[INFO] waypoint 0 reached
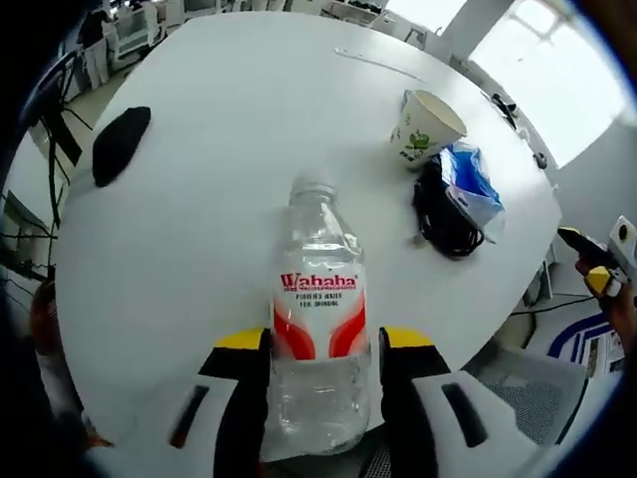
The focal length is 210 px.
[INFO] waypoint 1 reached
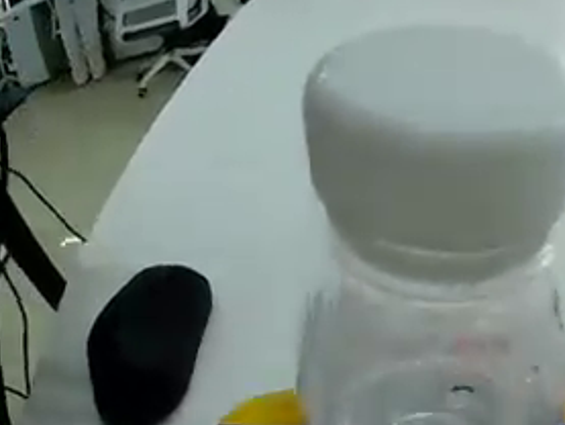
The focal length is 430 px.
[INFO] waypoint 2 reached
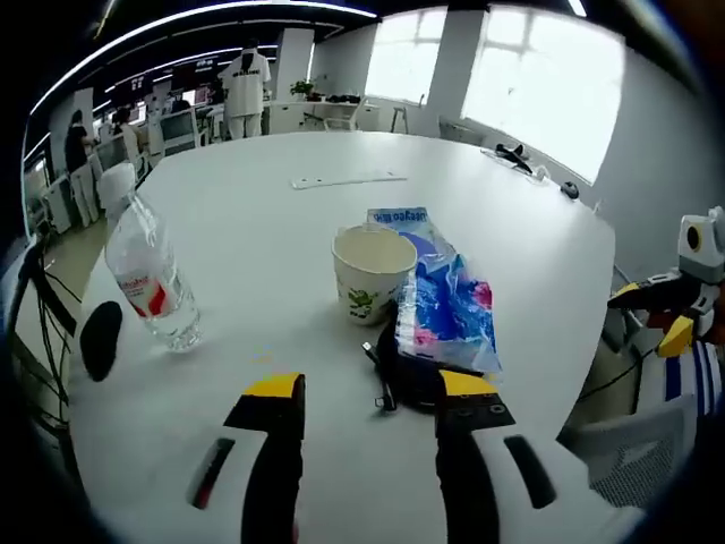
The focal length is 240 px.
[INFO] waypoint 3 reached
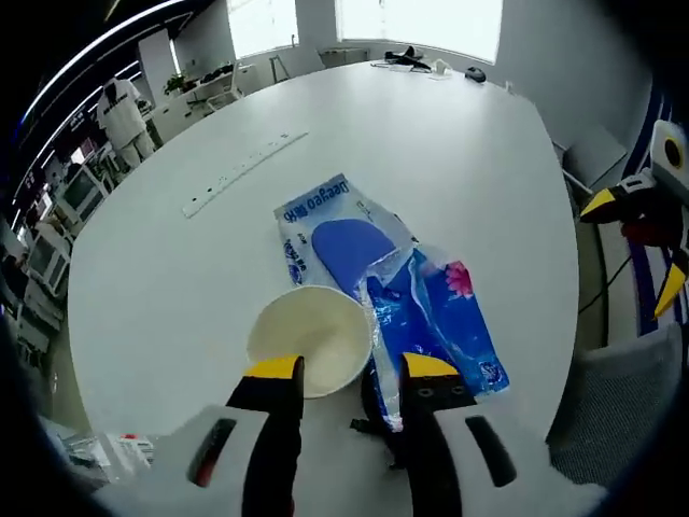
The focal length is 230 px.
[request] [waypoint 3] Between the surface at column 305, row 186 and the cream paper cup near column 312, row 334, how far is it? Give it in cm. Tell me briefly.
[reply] About 24.4 cm apart.
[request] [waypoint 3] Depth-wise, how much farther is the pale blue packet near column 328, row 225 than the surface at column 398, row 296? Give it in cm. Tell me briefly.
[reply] Estimated 6.9 cm.
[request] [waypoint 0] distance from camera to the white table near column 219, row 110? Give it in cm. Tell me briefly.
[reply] 18.4 cm or so.
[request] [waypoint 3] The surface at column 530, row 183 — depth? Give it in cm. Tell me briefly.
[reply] Around 32.4 cm.
